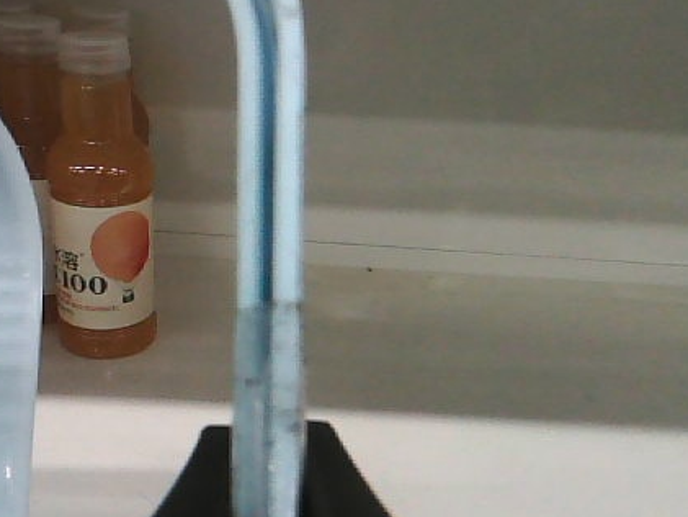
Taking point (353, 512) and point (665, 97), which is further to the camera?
point (665, 97)

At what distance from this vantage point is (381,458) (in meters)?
0.448

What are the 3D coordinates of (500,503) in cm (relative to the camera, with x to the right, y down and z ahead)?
(8.1, 12.8, 42.7)

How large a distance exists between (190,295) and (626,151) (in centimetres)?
35.3

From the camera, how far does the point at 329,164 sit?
0.647m

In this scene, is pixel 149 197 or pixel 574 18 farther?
pixel 574 18

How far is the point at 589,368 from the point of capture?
0.561m

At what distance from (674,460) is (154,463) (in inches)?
11.62

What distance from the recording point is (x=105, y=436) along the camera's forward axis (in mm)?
435

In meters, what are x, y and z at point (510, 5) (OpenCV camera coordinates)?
(0.119, -0.181, 0.597)

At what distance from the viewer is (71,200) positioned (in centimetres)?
47.7

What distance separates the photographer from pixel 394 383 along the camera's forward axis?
51.7cm

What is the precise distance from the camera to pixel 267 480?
0.093 m

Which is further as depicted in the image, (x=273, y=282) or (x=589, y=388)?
(x=589, y=388)

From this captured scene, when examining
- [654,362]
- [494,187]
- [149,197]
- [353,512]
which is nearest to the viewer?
[353,512]

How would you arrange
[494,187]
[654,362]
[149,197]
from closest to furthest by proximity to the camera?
[149,197] < [654,362] < [494,187]

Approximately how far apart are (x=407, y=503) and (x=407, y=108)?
1.046ft

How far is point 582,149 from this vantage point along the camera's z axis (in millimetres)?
645

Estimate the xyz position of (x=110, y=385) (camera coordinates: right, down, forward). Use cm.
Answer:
(-14.1, 7.7, 47.5)

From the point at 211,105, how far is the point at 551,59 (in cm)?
25.5

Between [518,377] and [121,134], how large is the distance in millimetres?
299

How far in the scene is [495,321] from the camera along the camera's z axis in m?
0.609

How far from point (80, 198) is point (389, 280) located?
10.47 inches
